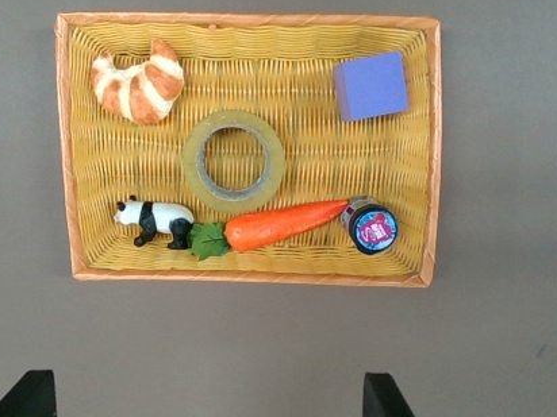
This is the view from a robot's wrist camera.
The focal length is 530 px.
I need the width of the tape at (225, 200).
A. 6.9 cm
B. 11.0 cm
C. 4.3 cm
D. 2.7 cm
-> B
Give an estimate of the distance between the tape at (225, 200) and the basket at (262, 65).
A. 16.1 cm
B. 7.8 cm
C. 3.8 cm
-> A
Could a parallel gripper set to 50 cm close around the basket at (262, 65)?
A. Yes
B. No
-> A
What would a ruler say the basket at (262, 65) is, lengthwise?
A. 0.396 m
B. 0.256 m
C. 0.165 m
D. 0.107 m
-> A
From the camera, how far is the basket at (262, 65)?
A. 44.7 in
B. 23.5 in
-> B
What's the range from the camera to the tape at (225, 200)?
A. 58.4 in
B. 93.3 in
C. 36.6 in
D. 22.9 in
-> D
